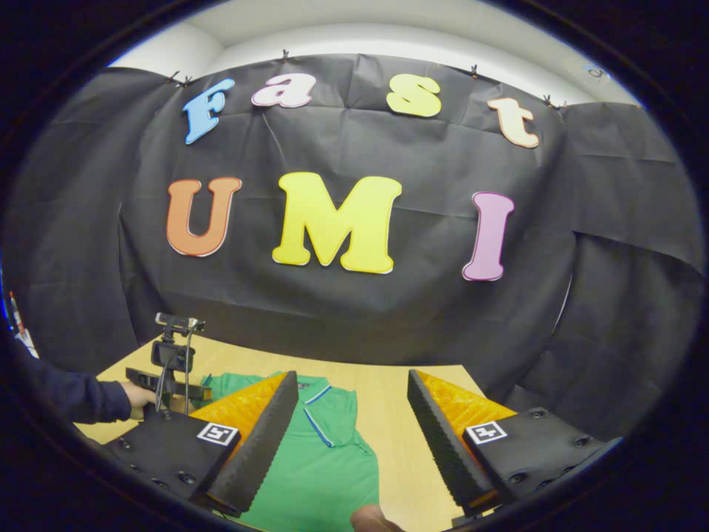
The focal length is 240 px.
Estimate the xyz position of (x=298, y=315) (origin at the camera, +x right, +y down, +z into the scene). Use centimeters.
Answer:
(-17.1, 17.3, 69.9)

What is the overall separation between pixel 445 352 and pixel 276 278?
63.2 cm

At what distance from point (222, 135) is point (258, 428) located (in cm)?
92.0

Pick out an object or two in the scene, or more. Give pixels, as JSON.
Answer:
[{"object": "dark sleeve", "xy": [76, 395]}]

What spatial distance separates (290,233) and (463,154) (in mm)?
636

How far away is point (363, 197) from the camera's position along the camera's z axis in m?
0.667

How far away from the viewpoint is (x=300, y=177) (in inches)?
26.19

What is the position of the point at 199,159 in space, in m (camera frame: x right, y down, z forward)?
(-0.551, -0.441, 0.631)

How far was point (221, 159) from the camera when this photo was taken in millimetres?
639

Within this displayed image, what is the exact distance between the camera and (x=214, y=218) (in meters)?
0.661

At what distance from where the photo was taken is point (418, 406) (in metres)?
0.110

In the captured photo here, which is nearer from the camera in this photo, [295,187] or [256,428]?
[256,428]

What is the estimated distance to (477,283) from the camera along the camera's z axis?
0.677m

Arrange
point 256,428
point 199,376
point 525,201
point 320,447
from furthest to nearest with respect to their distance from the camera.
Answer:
point 525,201, point 199,376, point 320,447, point 256,428

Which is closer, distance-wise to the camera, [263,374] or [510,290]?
[263,374]

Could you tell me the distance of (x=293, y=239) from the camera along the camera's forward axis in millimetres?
679

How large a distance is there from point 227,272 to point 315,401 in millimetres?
515

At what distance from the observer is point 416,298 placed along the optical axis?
2.253 ft
